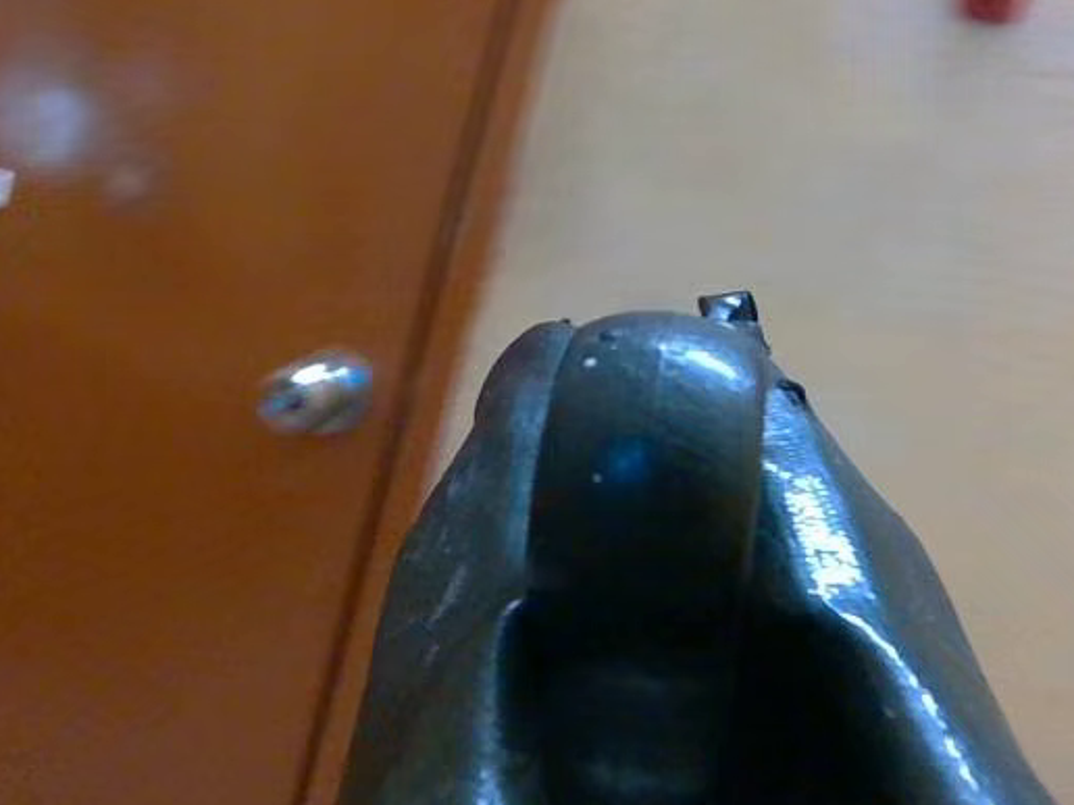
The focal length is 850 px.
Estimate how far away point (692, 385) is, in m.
0.061
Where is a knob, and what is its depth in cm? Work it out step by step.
Location: (311, 392)
Opposite edges: (315, 356), (315, 433)
Apparent span = 433 − 356 = 77 px
Actual span ≈ 5.4 cm
Depth = focal length × actual span / apparent span = 850 × 5.4 / 77 = 59.6 cm
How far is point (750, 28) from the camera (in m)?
0.548
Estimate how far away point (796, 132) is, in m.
0.536
